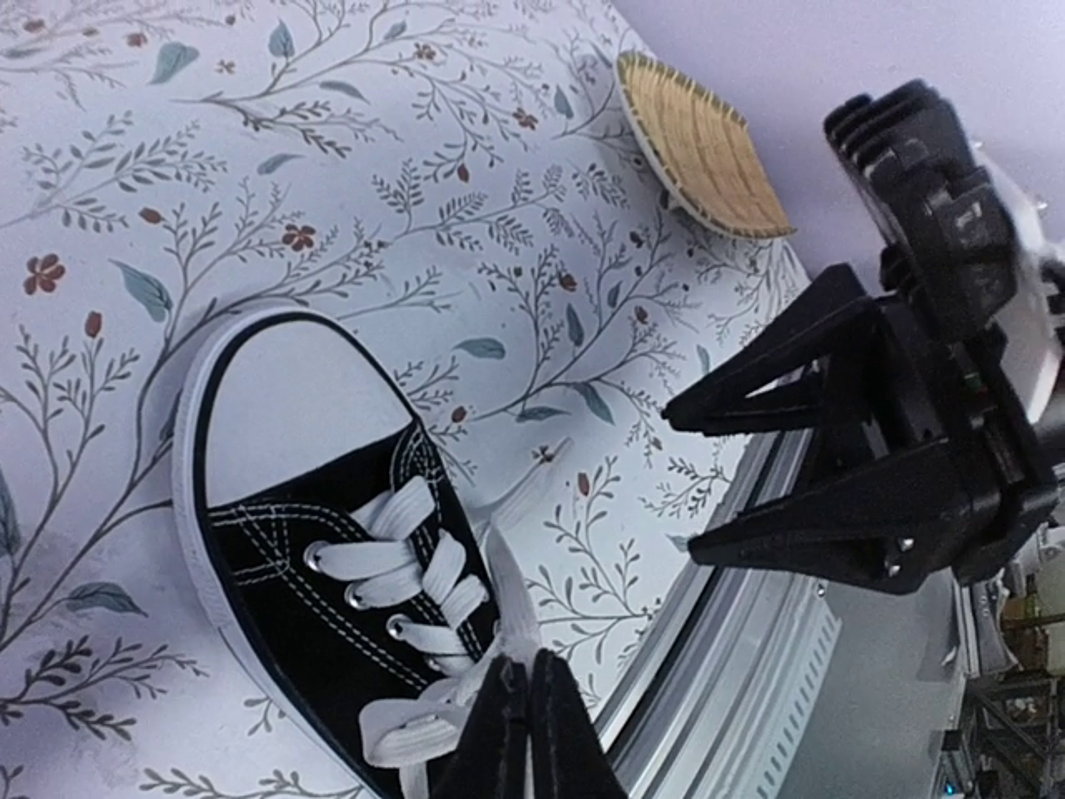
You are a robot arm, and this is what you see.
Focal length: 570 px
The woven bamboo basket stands 3.7 cm high.
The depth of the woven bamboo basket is 44.1 cm.
